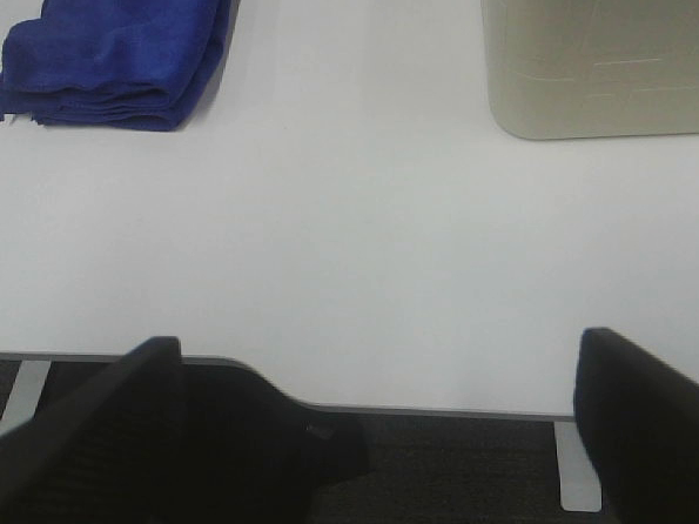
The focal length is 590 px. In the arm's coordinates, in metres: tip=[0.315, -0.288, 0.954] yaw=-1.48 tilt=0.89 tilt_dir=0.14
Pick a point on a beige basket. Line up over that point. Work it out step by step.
Beige basket: at (611, 66)
Going straight down, the gripper lands at: (391, 487)
Error right in the picture ≈ 0.121 m
Error up in the picture ≈ 0.191 m
Picture right, in the arm's axes = (cos(yaw), sin(yaw)) = (cos(-1.48), sin(-1.48)) = (0.091, -0.996)
Picture up, in the arm's axes = (-sin(yaw), cos(yaw)) = (0.996, 0.091)
Move = error right × picture right + error up × picture up = 0.121 × (0.091, -0.996) + 0.191 × (0.996, 0.091) = (0.201, -0.103) m
New position = tip + move = (0.315, -0.288) + (0.201, -0.103) = (0.516, -0.391) m
Length of the move = √(0.201² + (-0.103)²) = 0.226 m
Already lined up (within 0.02 m)? 0.226 ≥ 0.02, so no
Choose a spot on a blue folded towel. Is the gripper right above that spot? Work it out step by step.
Blue folded towel: at (119, 41)
Going straight down, the gripper lands at: (391, 487)
Error right in the picture ≈ -0.187 m
Error up in the picture ≈ 0.295 m
Picture right, in the arm's axes = (cos(yaw), sin(yaw)) = (cos(-1.48), sin(-1.48)) = (0.091, -0.996)
Picture up, in the arm's axes = (-sin(yaw), cos(yaw)) = (0.996, 0.091)
Move = error right × picture right + error up × picture up = -0.187 × (0.091, -0.996) + 0.295 × (0.996, 0.091) = (0.277, 0.213) m
New position = tip + move = (0.315, -0.288) + (0.277, 0.213) = (0.592, -0.075) m
Length of the move = √(0.277² + 0.213²) = 0.349 m
Lined up (within 0.02 m)? 0.349 ≥ 0.02, so no
